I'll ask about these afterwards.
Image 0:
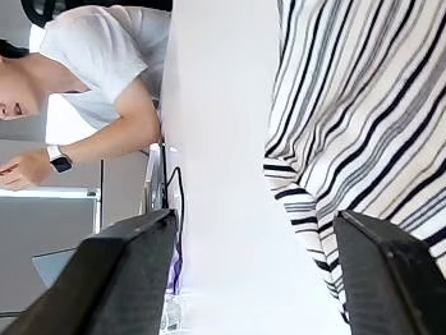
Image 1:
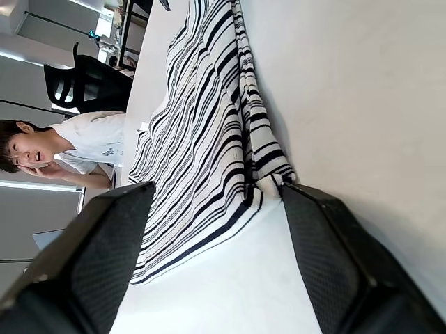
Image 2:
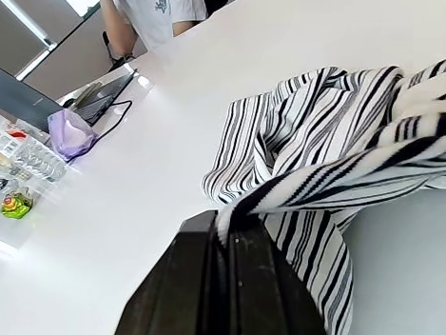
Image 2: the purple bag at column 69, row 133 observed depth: 67.7 cm.
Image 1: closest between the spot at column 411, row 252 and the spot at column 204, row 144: The spot at column 411, row 252.
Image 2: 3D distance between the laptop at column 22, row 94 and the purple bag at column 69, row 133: 22.3 cm.
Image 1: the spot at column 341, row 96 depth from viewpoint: 8.8 cm.
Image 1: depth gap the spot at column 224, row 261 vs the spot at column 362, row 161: 5.6 cm.
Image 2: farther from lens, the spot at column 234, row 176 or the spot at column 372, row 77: The spot at column 234, row 176.
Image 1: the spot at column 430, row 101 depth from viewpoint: 6.4 cm.
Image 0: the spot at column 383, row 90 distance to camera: 18.3 cm.
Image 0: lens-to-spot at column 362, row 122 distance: 19.6 cm.
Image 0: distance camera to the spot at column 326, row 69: 23.6 cm.
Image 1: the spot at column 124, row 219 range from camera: 7.3 cm.
